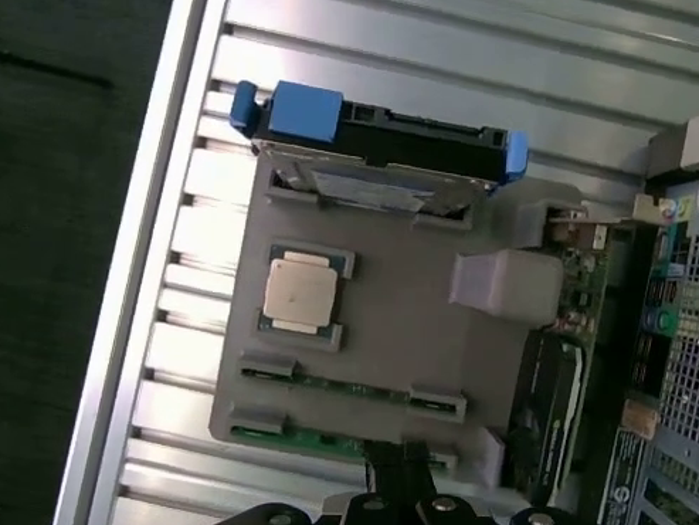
The spot at pixel column 696, row 173 has a depth from the camera of 0.3 m.
Between the spot at pixel column 423, row 275 and the spot at pixel column 13, row 41, the nearer to the camera turns out to be the spot at pixel column 423, row 275.
Depth-wise, of the spot at pixel column 98, row 403 and the spot at pixel column 12, row 101, the nearer is the spot at pixel column 98, row 403.
The camera sees the spot at pixel column 50, row 521 at a depth of 1.2 m.
The Euclidean distance from the spot at pixel column 423, row 275 to the spot at pixel column 13, row 41 measures 1.3 m.
The spot at pixel column 30, row 159 sits 1.2 m from the camera.
